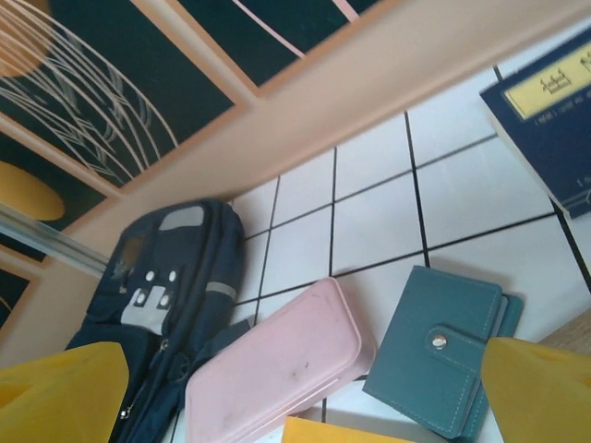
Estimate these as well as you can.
Query: If you cut the picture in two and binned the half with the navy book, which half, right or left, did you bin?
(A) left
(B) right
Result: B
Query: If the camera were pointing due north, would the navy book be west or east of the teal wallet?
(A) west
(B) east
Result: B
Query: Before grasping, the arm should get the teal wallet into the image centre. Should the camera yaw left or right?
(A) left
(B) right
Result: B
